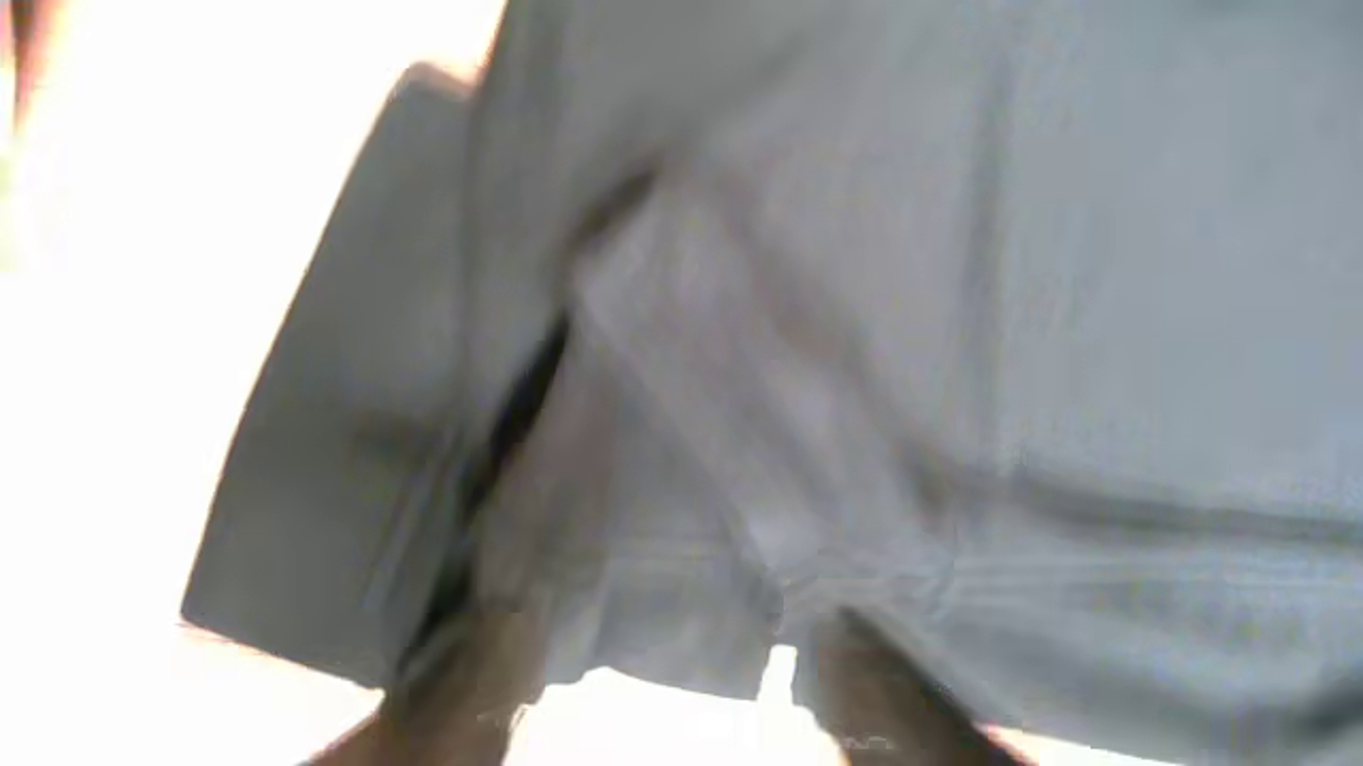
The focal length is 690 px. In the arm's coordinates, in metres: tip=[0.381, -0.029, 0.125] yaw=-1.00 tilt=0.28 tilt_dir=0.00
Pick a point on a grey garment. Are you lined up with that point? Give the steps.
Grey garment: pixel (963, 371)
Going straight down, the gripper lands at: (619, 405)
Gap right in the image ≈ 0.119 m
Gap up in the image ≈ 0.008 m
Image right, in the arm's axes = (cos(yaw), sin(yaw)) = (cos(-1.00), sin(-1.00)) = (0.540, -0.841)
Image up, in the arm's axes = (-sin(yaw), cos(yaw)) = (0.841, 0.540)
Move = gap right × image right + gap up × image up = 0.119 × (0.540, -0.841) + 0.008 × (0.841, 0.540) = (0.071, -0.096) m
Target = tip + move = (0.381, -0.029) + (0.071, -0.096) = (0.452, -0.125) m
Distance to move = √(0.071² + (-0.096)²) = 0.119 m
Lined up (within 0.02 m)? 0.119 ≥ 0.02, so no
